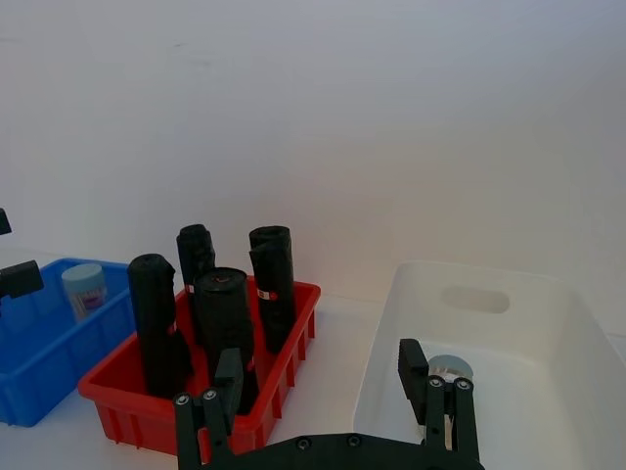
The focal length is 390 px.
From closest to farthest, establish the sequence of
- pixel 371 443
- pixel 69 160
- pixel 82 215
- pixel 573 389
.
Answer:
pixel 371 443, pixel 573 389, pixel 69 160, pixel 82 215

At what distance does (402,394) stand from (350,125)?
1.111 feet

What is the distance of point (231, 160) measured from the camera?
58.7 cm

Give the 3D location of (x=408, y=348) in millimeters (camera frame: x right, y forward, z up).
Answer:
(39, 155, -45)

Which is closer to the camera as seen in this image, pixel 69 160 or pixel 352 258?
pixel 352 258

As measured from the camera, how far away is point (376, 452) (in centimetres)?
10.6

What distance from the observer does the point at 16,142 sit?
69.1cm

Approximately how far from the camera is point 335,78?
500 millimetres

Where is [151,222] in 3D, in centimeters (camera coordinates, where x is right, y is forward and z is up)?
(-28.3, 67.7, 2.2)

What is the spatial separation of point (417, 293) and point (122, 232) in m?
0.534

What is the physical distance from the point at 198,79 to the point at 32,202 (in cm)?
45.1

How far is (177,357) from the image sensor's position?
40.9 centimetres

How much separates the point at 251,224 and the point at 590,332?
1.497 feet

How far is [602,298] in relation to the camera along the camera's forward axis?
1.660ft

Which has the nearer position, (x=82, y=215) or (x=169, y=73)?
(x=169, y=73)

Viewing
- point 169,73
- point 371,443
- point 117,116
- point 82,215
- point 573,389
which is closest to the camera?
point 371,443

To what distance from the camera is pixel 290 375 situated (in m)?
0.426

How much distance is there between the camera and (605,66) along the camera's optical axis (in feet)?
1.359

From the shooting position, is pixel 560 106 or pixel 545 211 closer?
pixel 560 106

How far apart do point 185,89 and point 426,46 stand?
0.342 m

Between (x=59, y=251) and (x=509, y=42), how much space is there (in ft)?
2.790

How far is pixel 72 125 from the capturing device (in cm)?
64.5

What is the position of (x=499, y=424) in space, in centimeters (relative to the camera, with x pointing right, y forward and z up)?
(18.8, 38.3, -19.0)
